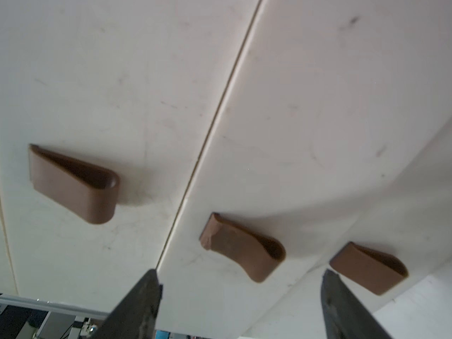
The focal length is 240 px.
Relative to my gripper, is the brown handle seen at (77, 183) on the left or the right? Left
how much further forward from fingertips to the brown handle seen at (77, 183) Around 1.2 cm
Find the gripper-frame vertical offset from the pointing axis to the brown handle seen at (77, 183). Up 3.6 cm
